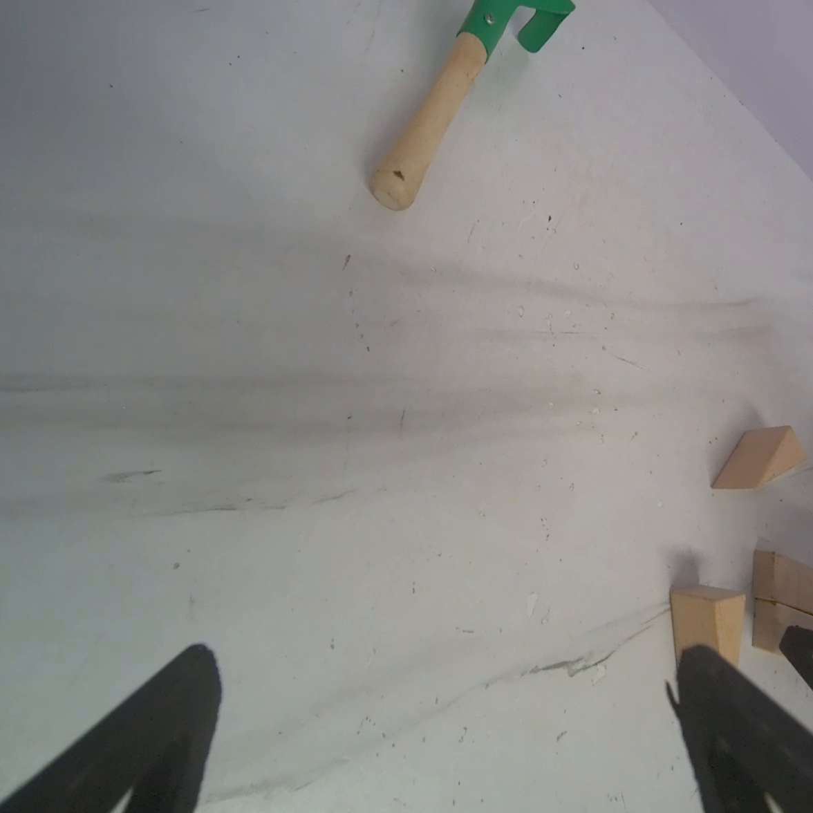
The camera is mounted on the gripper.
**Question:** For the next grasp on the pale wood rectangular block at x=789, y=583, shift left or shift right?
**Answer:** right

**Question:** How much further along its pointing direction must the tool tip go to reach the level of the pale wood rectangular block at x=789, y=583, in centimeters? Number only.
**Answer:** 16.2

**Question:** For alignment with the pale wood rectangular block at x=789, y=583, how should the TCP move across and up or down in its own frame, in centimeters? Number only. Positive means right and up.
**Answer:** 22.1, -14.6

